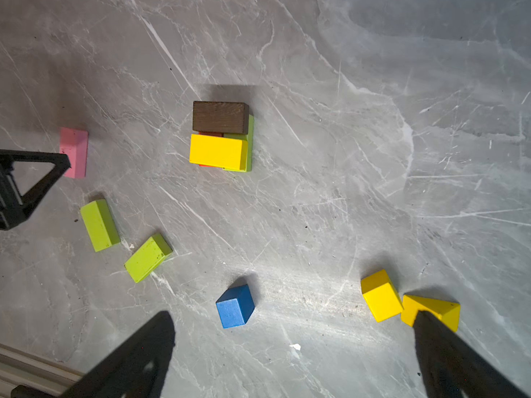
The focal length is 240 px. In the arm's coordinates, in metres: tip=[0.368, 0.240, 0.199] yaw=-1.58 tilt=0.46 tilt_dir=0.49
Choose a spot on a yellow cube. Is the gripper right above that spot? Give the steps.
Yellow cube: at (381, 297)
Where the gripper would land: (328, 220)
Offset right in the image ≈ 0.055 m
Offset up in the image ≈ -0.064 m
Image right, in the arm's axes = (cos(yaw), sin(yaw)) = (cos(-1.58), sin(-1.58)) = (-0.009, -1.000)
Image up, in the arm's axes = (-sin(yaw), cos(yaw)) = (1.000, -0.009)
Move = offset right · image right + offset up · image up = 0.055 · (-0.009, -1.000) + (-0.064) · (1.000, -0.009) = (-0.064, -0.054) m
New position = tip + move = (0.368, 0.240) + (-0.064, -0.054) = (0.304, 0.186) m
Length of the move = √((-0.064)² + (-0.054)²) = 0.084 m
Lined up (within 0.02 m)? 0.084 ≥ 0.02, so no
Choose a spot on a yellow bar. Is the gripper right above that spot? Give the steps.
Yellow bar: at (212, 150)
Where the gripper would land: (328, 220)
Offset right in the image ≈ -0.122 m
Offset up in the image ≈ 0.073 m
Image right, in the arm's axes = (cos(yaw), sin(yaw)) = (cos(-1.58), sin(-1.58)) = (-0.009, -1.000)
Image up, in the arm's axes = (-sin(yaw), cos(yaw)) = (1.000, -0.009)
Move = offset right · image right + offset up · image up = -0.122 · (-0.009, -1.000) + 0.073 · (1.000, -0.009) = (0.074, 0.121) m
New position = tip + move = (0.368, 0.240) + (0.074, 0.121) = (0.442, 0.361) m
Length of the move = √(0.074² + 0.121²) = 0.142 m
Lined up (within 0.02 m)? 0.142 ≥ 0.02, so no
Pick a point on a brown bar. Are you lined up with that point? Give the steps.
Brown bar: at (224, 117)
Where the gripper would land: (328, 220)
Offset right in the image ≈ -0.106 m
Offset up in the image ≈ 0.105 m
Image right, in the arm's axes = (cos(yaw), sin(yaw)) = (cos(-1.58), sin(-1.58)) = (-0.009, -1.000)
Image up, in the arm's axes = (-sin(yaw), cos(yaw)) = (1.000, -0.009)
Move = offset right · image right + offset up · image up = -0.106 · (-0.009, -1.000) + 0.105 · (1.000, -0.009) = (0.106, 0.105) m
New position = tip + move = (0.368, 0.240) + (0.106, 0.105) = (0.474, 0.345) m
Length of the move = √(0.106² + 0.105²) = 0.149 m
Lined up (within 0.02 m)? 0.149 ≥ 0.02, so no
